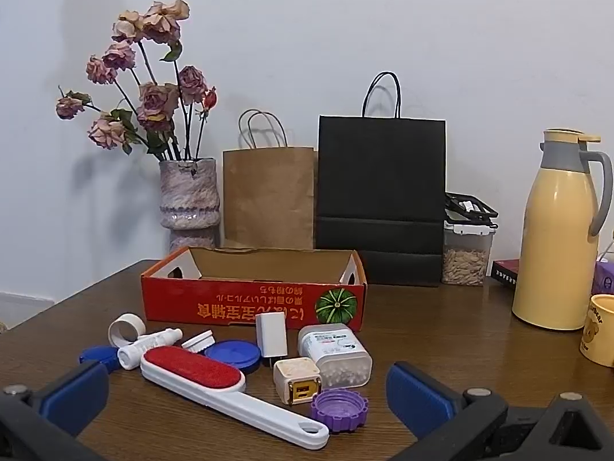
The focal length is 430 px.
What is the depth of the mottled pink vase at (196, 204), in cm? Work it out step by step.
True size ≈ 13.0 cm
Opposite edges: (160, 206), (220, 203)
Size in the image = sqrt((220 - 160)^2 + (206 - 203)^2) = 60 px
Distance from the camera = focal length * true size / size in the image = 430 * 13.0 / 60 = 93.2 cm
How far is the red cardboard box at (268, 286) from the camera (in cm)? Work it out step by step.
True size ≈ 32.5 cm
Opposite edges: (141, 283), (365, 290)
Size in the image = sqrt((365 - 141)^2 + (290 - 283)^2) = 224 px
Distance from the camera = focal length * true size / size in the image = 430 * 32.5 / 224 = 62.4 cm
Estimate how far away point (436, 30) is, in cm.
77.2
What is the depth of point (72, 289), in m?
1.174
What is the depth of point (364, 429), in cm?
37.0
